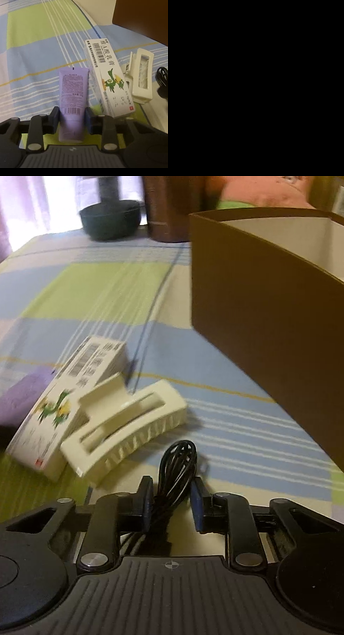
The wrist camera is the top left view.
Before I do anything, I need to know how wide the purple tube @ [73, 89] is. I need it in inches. 1.3
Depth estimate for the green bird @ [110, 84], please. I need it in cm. 16.0
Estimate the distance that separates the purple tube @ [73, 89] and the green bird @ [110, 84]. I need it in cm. 4.8
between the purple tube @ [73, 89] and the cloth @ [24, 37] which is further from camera cloth
